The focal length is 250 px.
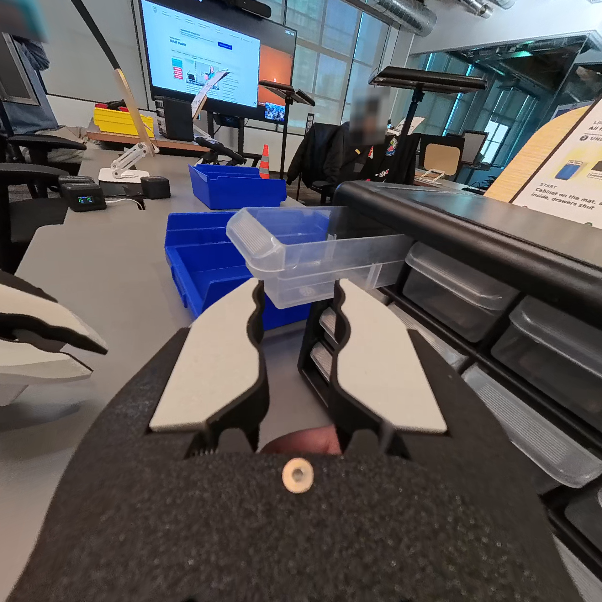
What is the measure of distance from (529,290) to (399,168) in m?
1.917

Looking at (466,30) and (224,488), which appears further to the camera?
(466,30)

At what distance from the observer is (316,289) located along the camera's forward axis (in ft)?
0.462

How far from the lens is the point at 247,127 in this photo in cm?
387.0

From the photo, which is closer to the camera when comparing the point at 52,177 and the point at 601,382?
the point at 601,382

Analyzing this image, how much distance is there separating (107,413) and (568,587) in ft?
0.316

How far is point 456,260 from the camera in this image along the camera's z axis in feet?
0.412

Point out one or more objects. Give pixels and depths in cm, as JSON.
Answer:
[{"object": "poster board", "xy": [553, 163], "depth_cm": 31.0}, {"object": "cabinet", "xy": [456, 221], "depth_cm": 12.7}]

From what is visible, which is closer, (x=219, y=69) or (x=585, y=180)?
(x=585, y=180)

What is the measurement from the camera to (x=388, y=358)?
80 millimetres

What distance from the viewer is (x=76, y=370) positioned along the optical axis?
190mm

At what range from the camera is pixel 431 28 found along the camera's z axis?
448.6 cm

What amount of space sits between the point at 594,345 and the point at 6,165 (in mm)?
1137

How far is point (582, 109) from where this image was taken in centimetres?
30.6

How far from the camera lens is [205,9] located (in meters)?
2.617

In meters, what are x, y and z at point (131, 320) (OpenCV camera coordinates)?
(-0.223, 0.026, 0.333)

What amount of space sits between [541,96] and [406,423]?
7.597 meters

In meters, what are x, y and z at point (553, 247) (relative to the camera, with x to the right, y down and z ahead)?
(0.106, -0.022, 0.106)
